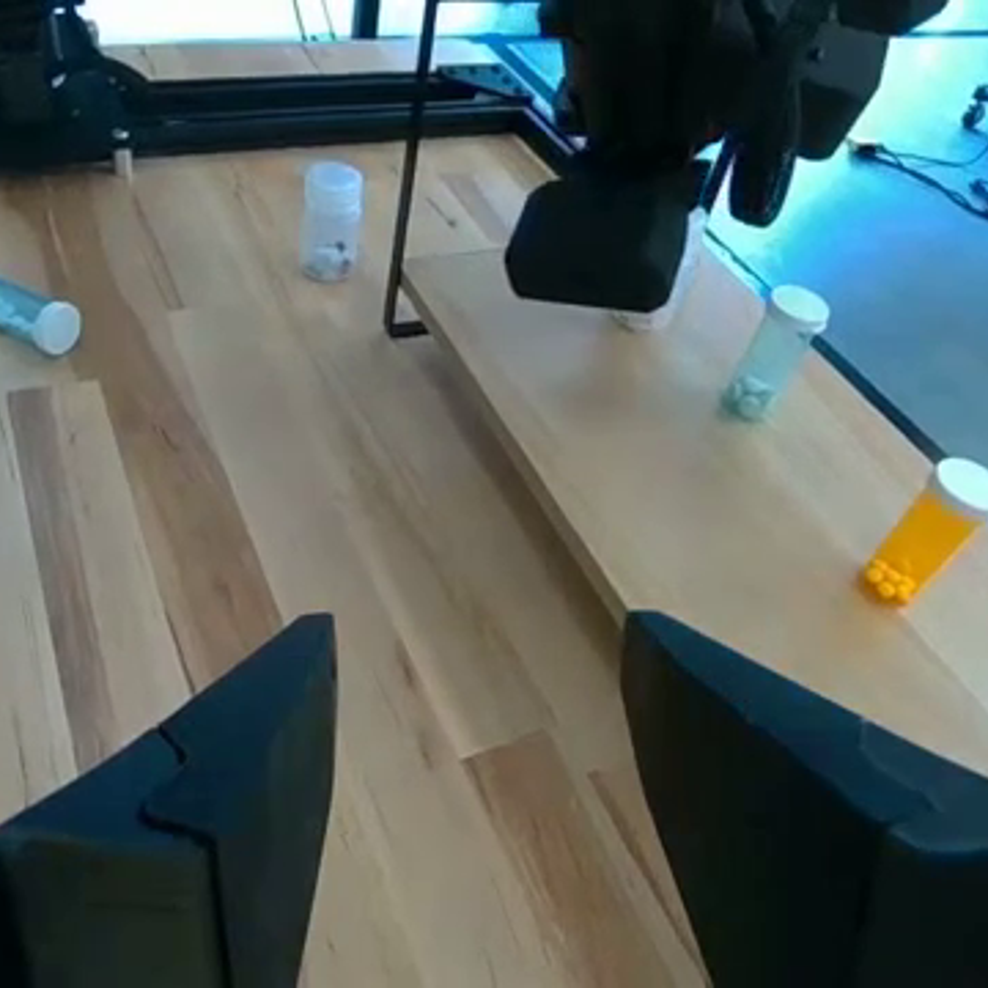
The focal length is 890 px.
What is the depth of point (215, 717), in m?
0.075
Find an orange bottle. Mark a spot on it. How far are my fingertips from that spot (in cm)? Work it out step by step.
Where the fingertips would meet: pixel (496, 647), depth ≈ 10.9 cm
Orange bottle: pixel (961, 503), depth ≈ 31.6 cm
Forward = object depth - fingertip depth = 31.6 - 10.9 = 20.7 cm
Right of the fingertips ≈ 18.7 cm
Down from the fingertips ≈ -1.6 cm
Distance = sqrt(forward^2 + right^2 + down^2) = sqrt(20.7^2 + 18.7^2 + (-1.6)^2) = 27.9 cm
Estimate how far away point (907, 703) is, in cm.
32.9
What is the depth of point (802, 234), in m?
2.606
